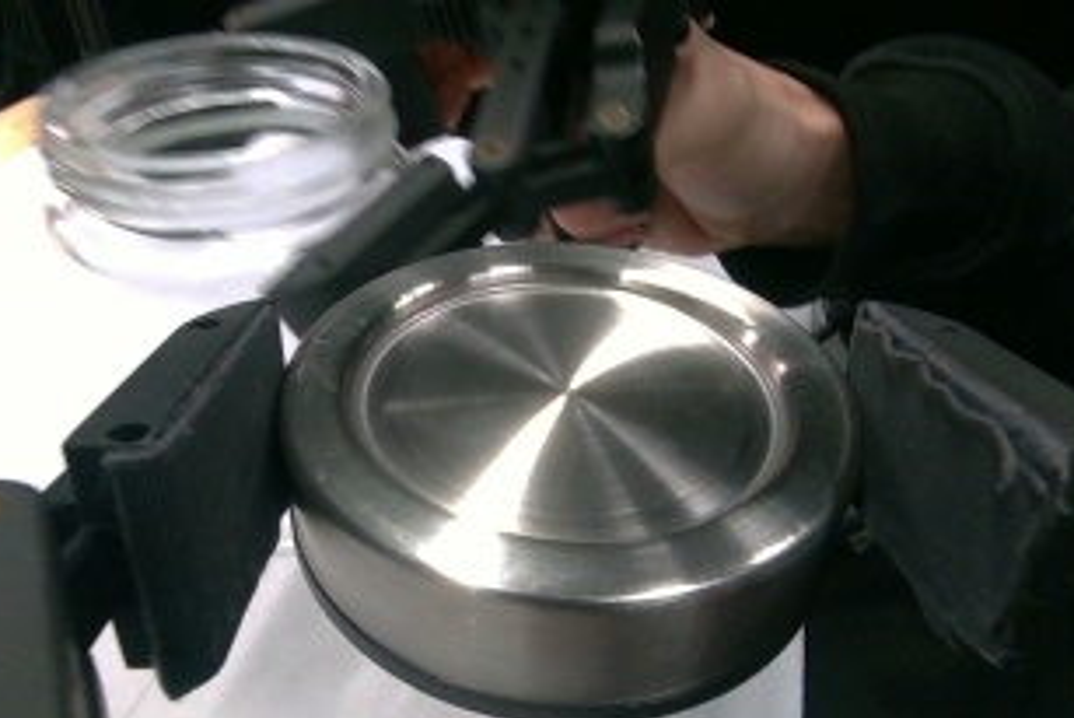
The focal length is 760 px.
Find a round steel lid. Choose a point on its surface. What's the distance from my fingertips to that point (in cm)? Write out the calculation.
Where the fingertips would meet: pixel (551, 387), depth ≈ 10.8 cm
Round steel lid: pixel (564, 418), depth ≈ 10.3 cm
Ahead = object depth − fingertip depth = 10.3 − 10.8 = -0.5 cm
Right of the fingertips ≈ 0.2 cm
Down from the fingertips ≈ 0.4 cm
Straight-line distance = √(ahead² + right² + down²) = √((-0.5)² + 0.2² + 0.4²) = 0.7 cm
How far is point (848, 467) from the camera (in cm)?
9.5
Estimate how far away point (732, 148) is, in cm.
20.5
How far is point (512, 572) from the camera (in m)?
0.082
